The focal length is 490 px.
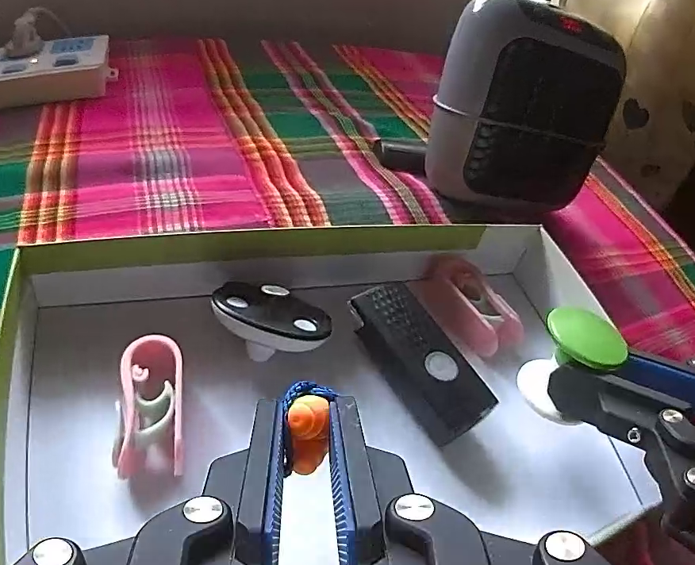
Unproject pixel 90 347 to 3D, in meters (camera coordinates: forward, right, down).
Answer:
(0.167, -0.097, 0.025)

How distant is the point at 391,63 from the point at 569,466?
41.7 centimetres

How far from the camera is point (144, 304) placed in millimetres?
187

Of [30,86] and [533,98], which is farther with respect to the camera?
[30,86]

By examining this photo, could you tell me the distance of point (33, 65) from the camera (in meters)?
0.275

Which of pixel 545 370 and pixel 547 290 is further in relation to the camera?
pixel 547 290

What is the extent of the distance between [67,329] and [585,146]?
11.59 inches

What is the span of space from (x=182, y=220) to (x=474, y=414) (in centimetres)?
16.1

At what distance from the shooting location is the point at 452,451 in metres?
0.176

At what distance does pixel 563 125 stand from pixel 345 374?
0.632 ft

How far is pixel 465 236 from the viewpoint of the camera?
0.739 feet

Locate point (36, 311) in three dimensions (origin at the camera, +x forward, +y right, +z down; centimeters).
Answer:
(16.6, -12.3, 1.1)

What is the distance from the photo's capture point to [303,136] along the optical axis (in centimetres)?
31.6

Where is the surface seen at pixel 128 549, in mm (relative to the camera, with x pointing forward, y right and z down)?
(65, -35, 44)

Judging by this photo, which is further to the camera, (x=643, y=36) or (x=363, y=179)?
(x=643, y=36)

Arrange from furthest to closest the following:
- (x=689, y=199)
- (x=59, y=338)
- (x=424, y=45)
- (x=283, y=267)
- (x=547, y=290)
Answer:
(x=689, y=199)
(x=424, y=45)
(x=547, y=290)
(x=283, y=267)
(x=59, y=338)

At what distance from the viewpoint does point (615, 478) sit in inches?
7.15

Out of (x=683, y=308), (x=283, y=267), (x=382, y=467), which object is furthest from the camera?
(x=683, y=308)

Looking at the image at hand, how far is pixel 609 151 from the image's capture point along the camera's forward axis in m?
0.699

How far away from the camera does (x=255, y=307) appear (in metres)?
0.174

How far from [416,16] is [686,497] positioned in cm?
58.1

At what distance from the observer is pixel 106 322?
0.579ft

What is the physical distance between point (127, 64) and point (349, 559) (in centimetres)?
40.6
